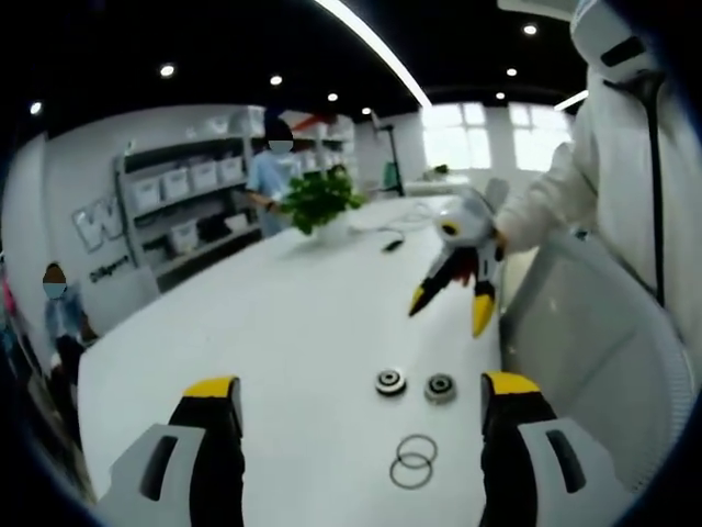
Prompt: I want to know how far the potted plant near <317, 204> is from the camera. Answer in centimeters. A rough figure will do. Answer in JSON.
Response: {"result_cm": 87}

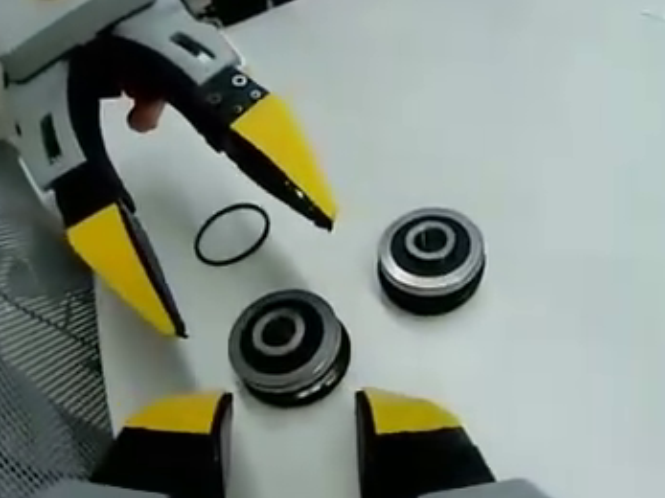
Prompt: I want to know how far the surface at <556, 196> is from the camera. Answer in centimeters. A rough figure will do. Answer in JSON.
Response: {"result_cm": 18}

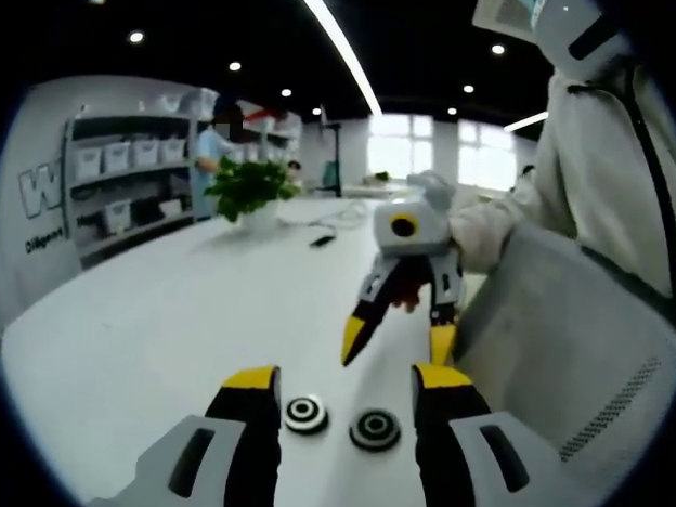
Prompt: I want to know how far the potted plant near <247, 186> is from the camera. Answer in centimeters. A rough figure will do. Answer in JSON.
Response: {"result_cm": 73}

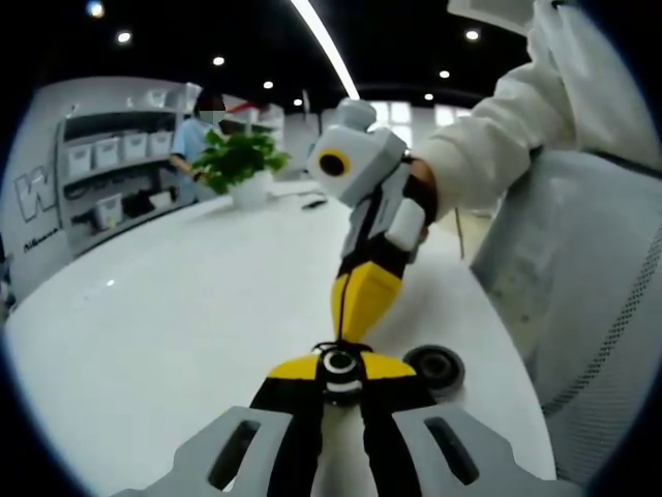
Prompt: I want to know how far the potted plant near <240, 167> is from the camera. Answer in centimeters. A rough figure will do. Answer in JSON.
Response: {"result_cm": 66}

